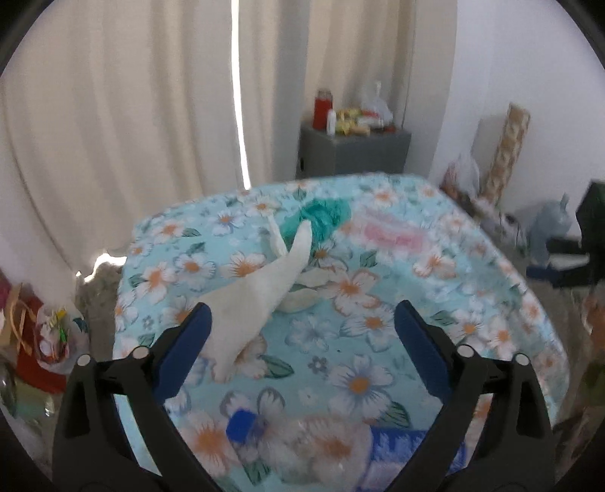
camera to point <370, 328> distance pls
The depth is 229 mm.
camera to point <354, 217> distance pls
The depth is 363 mm.
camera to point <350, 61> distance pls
The depth is 990 mm.
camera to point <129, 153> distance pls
The depth is 744 mm.
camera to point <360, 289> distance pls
The depth is 266 mm.
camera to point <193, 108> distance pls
The depth is 746 mm.
